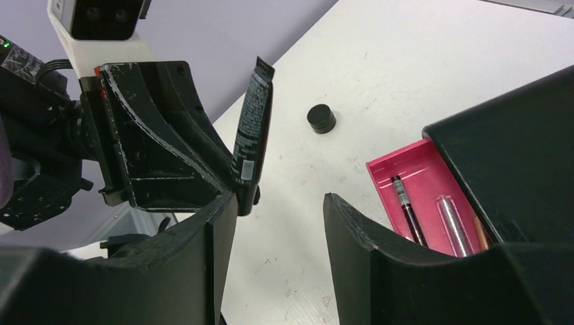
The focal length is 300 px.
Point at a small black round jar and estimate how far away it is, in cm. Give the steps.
Pixel: (321, 119)
Opposite edges: (313, 107), (329, 130)
Apparent size = √((329 − 313)² + (130 − 107)²) = 28 px
Actual size ≈ 5.2 cm
Depth = focal length × actual size ÷ apparent size = 300 × 5.2 ÷ 28 = 55.7 cm
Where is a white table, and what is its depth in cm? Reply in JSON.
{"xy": [419, 61], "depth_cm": 52.3}
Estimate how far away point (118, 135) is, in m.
0.191
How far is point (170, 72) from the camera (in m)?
0.212
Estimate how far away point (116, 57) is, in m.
0.204
